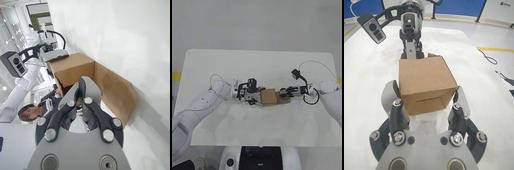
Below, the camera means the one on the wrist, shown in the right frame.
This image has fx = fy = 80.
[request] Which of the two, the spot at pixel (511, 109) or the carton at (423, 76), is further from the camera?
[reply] The spot at pixel (511, 109)
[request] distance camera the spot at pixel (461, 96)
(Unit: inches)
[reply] About 3.9 inches
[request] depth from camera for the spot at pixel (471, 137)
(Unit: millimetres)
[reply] About 73 millimetres
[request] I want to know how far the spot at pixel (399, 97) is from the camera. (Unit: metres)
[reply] About 0.092 metres
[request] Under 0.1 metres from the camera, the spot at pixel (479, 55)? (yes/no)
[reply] No
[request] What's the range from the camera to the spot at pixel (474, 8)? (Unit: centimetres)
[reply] About 224.5 centimetres
